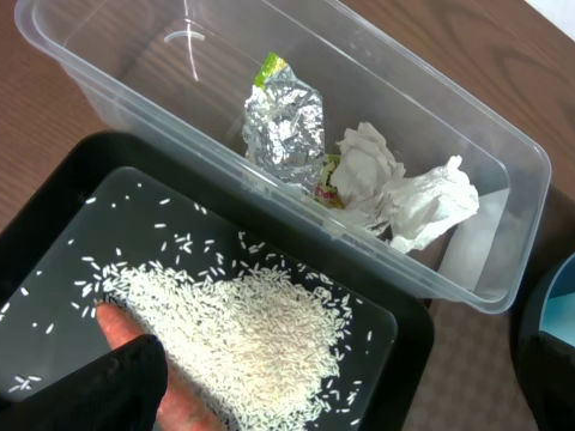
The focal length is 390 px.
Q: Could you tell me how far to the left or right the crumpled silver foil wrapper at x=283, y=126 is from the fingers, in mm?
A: About 41 mm left.
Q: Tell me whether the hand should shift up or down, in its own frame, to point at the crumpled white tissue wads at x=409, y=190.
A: Move down.
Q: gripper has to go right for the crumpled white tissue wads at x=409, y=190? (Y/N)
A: Y
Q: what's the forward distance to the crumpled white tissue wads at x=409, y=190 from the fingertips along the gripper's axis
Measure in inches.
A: Approximately 7.6 in.
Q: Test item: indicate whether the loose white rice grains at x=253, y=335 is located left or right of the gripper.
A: Left!
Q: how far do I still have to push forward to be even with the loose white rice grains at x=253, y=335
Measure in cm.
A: Roughly 13.9 cm.
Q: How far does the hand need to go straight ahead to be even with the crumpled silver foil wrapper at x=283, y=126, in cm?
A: 21.6 cm in the pointing direction.
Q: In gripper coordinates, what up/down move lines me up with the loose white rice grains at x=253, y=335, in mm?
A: You'd move 124 mm down.
